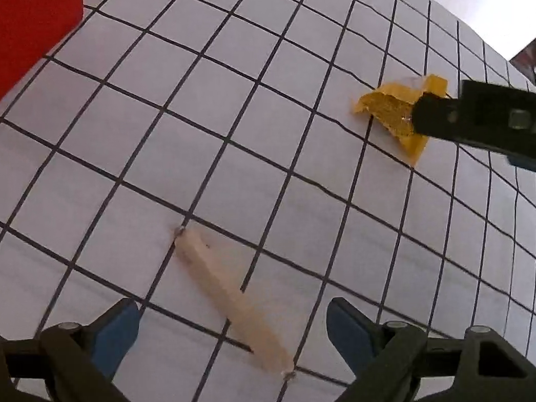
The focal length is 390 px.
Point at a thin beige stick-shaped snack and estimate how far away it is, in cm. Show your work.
Pixel: (207, 273)
Opposite edges: (178, 233), (287, 373)
Size in the image = sqrt((287 - 178)^2 + (373 - 233)^2) = 177 px
Actual size ≈ 8.0 cm
Depth = focal length * actual size / size in the image = 390 * 8.0 / 177 = 17.6 cm
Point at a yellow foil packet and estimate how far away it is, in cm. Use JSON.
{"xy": [390, 104], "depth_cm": 20.6}
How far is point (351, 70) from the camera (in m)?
0.237
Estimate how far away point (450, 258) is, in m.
0.212
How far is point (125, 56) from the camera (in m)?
0.197
